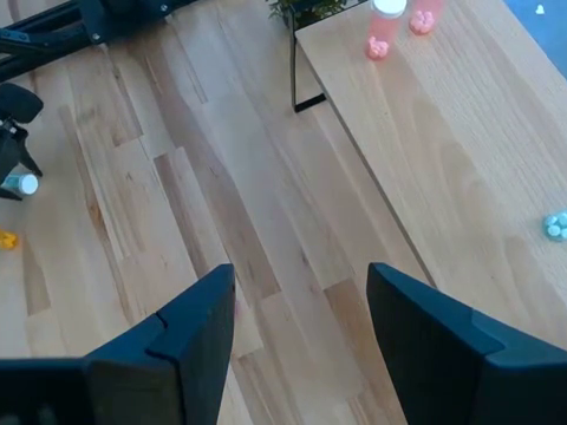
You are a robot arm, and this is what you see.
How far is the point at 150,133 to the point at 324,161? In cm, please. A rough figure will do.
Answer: Approximately 24 cm
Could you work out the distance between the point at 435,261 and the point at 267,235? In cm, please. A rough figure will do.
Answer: Approximately 22 cm
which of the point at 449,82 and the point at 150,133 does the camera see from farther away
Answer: The point at 150,133
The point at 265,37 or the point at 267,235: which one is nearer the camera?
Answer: The point at 267,235
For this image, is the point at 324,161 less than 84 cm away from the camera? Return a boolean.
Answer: True
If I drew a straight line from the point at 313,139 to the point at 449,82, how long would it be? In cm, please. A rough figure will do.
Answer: Approximately 19 cm
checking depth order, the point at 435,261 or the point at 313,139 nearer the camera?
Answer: The point at 435,261
